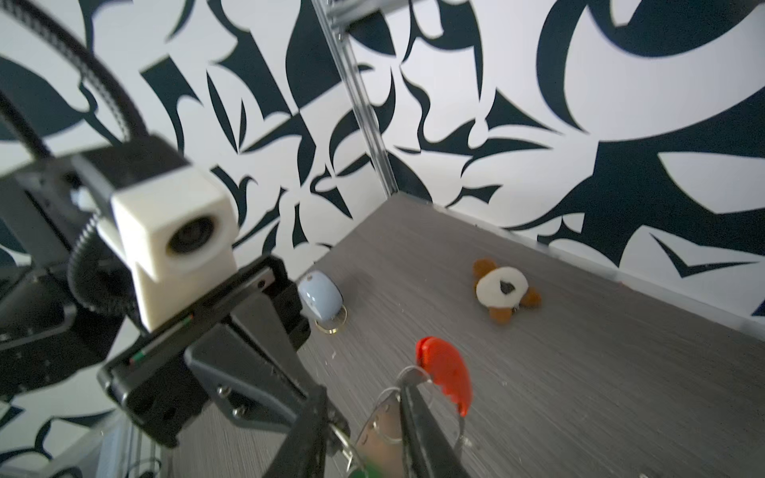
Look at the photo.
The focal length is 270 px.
Moving straight from the camera at a steady speed, which of the brown-and-white plush toy or the red plastic segment would be reached later? Answer: the brown-and-white plush toy
To slide the brown-and-white plush toy to the horizontal centre of the photo, which way should it move, right or left? Answer: left
If you read the photo like a line of Hebrew text, does the brown-and-white plush toy come before or after the middle? Answer: before
